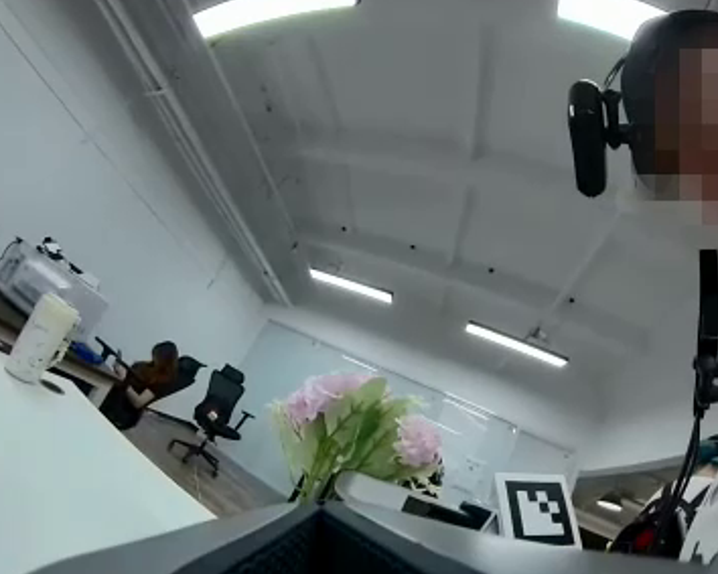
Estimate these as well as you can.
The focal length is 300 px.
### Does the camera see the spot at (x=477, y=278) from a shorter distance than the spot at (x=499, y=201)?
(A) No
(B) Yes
A

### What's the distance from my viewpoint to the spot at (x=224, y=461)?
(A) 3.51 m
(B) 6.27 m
A

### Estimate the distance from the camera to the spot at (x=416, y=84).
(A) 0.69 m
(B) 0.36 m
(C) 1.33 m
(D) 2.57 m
D

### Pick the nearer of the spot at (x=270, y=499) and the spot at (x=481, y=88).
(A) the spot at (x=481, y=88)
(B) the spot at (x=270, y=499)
A

